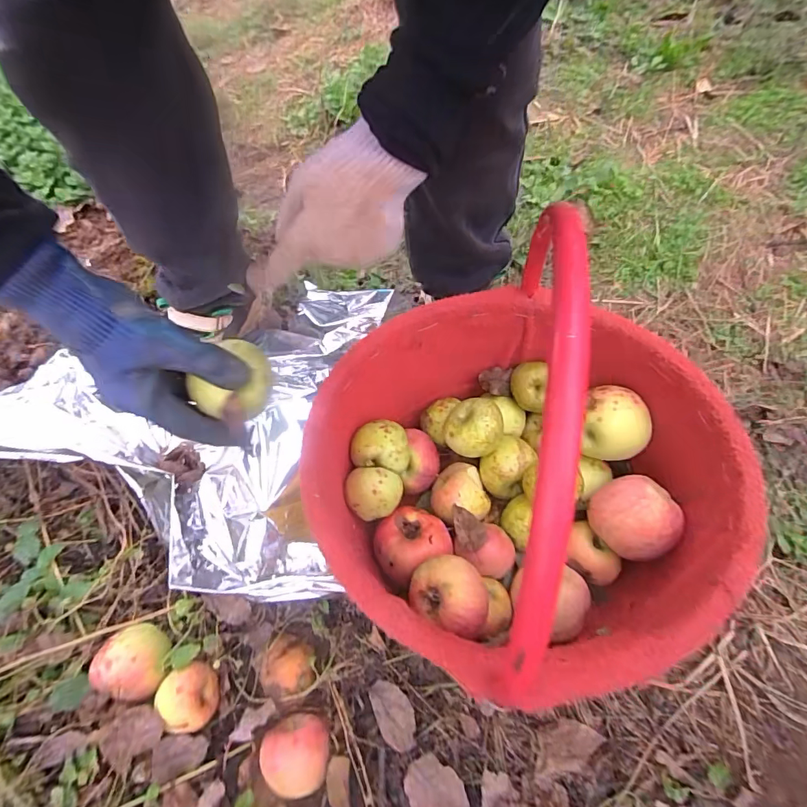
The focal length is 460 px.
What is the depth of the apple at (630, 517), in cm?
46.8
